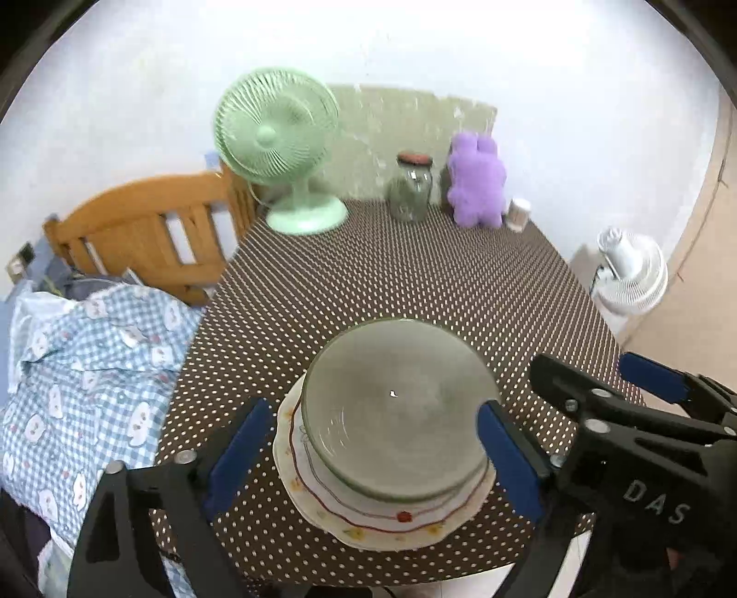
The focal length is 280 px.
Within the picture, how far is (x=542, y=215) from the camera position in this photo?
67.3 centimetres

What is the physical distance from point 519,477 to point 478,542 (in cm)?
21.6

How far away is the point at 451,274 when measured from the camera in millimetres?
462

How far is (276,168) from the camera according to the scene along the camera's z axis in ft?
1.269

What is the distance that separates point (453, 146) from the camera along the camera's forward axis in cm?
52.9

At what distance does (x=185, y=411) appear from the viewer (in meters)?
0.270

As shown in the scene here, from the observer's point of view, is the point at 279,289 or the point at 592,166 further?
the point at 592,166

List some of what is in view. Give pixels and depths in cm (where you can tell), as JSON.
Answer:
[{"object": "small white container", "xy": [517, 213], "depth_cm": 56.7}, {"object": "grey-green bowl", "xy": [395, 414], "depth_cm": 18.1}, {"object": "white fan", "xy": [631, 272]}, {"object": "purple plush toy", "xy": [476, 182], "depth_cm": 51.8}, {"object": "glass jar", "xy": [409, 188]}, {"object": "green fan", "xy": [281, 147], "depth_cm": 35.7}]

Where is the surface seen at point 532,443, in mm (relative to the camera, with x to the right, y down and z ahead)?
(53, 40, 76)

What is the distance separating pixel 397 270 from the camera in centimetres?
45.8

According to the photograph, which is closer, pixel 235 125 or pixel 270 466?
pixel 270 466

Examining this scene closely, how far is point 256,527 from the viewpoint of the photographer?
19.9 centimetres

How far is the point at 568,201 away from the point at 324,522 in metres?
0.914

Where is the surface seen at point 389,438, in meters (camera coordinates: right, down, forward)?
(0.011, 0.074, 0.166)

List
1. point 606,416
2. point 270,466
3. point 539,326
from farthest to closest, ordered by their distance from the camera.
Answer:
point 539,326 > point 270,466 > point 606,416

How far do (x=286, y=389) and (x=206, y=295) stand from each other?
2.297 feet

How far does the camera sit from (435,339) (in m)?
0.203

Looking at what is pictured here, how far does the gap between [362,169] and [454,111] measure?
0.256m
